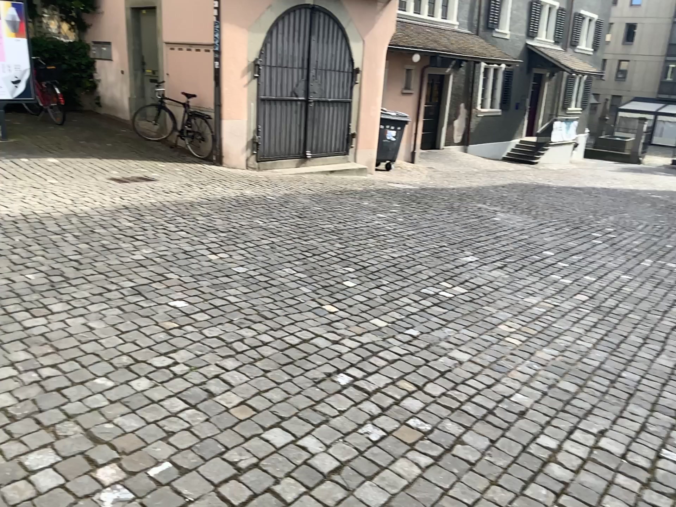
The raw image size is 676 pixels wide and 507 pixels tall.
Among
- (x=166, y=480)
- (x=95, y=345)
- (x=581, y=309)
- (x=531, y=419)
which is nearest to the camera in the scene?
(x=166, y=480)

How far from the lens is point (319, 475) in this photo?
6.74 feet

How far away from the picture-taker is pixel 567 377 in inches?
122

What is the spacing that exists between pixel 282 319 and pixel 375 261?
169 centimetres

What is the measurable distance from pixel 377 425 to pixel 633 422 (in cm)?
130

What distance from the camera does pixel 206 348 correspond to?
2.88 metres

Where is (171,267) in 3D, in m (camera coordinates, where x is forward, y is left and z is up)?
(4.05, 1.16, -0.09)

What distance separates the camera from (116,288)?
11.6 feet

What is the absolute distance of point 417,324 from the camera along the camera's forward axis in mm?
3602

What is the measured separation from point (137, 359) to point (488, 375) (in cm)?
180

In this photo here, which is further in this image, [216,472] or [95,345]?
[95,345]

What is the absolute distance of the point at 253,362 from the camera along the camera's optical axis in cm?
281

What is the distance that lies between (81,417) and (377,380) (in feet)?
4.38

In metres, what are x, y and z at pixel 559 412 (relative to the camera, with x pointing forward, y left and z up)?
(2.71, -1.10, -0.76)

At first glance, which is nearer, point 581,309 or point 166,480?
point 166,480

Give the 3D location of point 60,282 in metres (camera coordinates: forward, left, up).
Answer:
(3.49, 1.69, -0.18)

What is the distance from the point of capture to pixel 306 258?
4707 millimetres

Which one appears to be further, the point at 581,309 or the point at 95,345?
the point at 581,309

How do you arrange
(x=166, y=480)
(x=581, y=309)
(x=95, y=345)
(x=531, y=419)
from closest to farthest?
(x=166, y=480) < (x=531, y=419) < (x=95, y=345) < (x=581, y=309)

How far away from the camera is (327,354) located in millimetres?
3006

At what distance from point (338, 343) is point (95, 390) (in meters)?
1.29

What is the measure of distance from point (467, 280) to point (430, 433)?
2.46 m

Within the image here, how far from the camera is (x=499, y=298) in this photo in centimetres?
432
